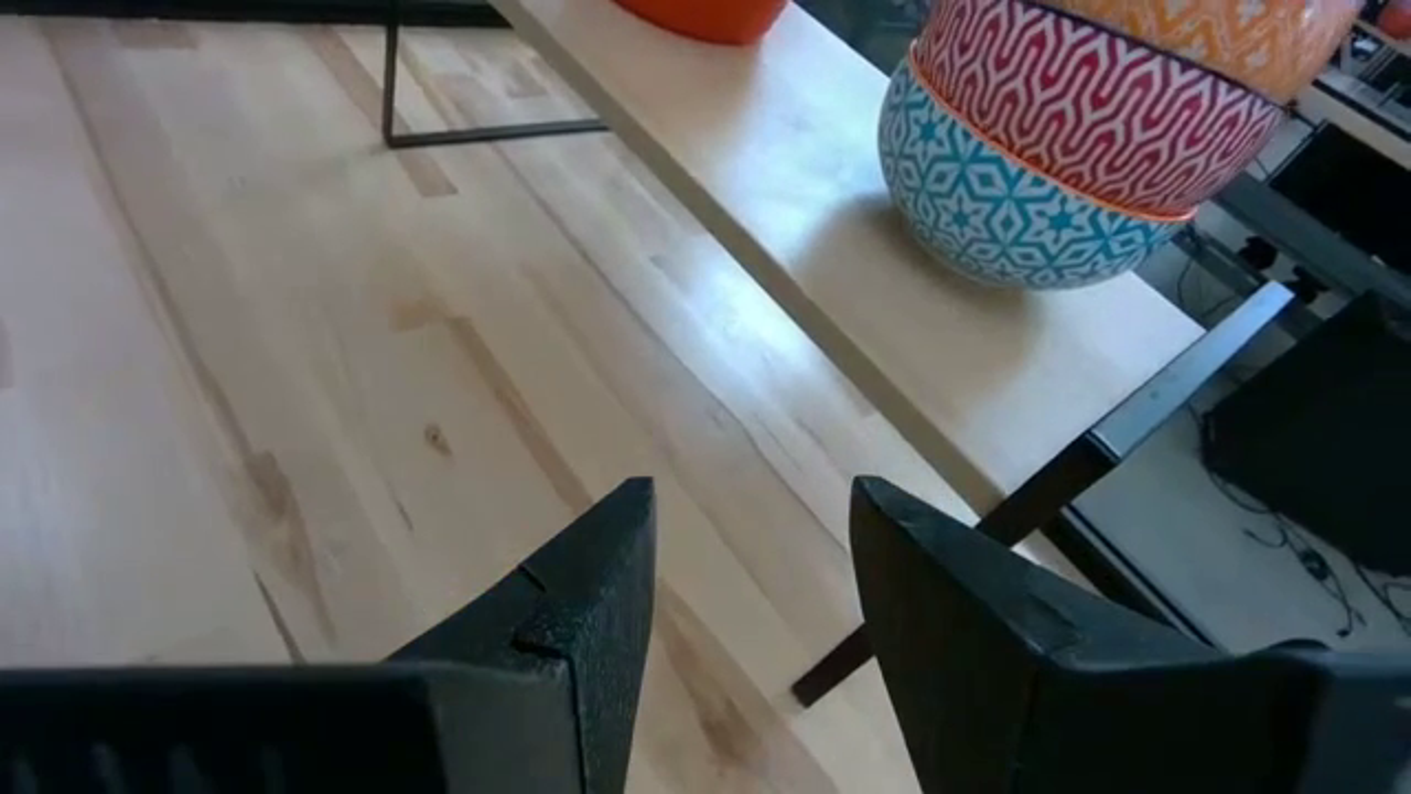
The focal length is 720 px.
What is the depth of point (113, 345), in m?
0.298
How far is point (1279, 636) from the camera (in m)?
1.707
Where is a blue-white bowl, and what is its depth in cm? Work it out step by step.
Position in the image: (1021, 232)
Endpoints: (880, 133), (1119, 274)
Apparent size = sqrt((1119 - 880)^2 + (274 - 133)^2) = 277 px
Real size: about 9.5 cm
Distance from the camera = focal length * real size / apparent size = 720 * 9.5 / 277 = 24.7 cm
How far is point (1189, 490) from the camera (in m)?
1.981
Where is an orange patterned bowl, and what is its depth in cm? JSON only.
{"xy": [1257, 40], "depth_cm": 18.2}
